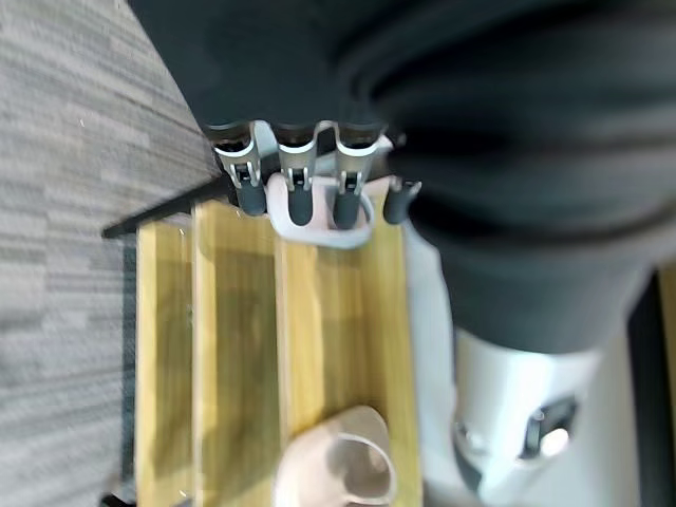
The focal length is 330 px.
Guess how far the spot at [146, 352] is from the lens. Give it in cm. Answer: 62.1 centimeters
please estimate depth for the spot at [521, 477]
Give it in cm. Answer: 11.2 centimeters
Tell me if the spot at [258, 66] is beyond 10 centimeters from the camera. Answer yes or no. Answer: no
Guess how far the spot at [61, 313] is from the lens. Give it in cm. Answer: 59.5 centimeters
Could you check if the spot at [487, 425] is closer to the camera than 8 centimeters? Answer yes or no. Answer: no
